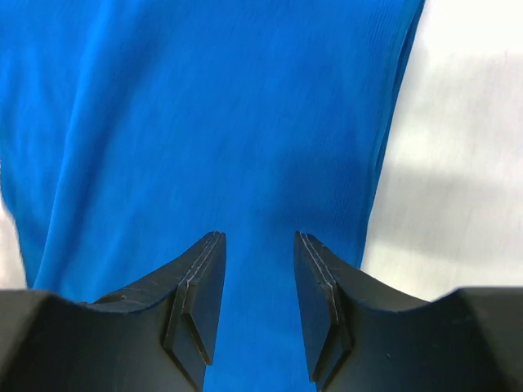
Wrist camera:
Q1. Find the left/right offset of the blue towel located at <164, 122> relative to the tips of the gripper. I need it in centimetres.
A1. left by 5.7

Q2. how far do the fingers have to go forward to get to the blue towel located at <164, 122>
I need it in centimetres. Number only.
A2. 8.3

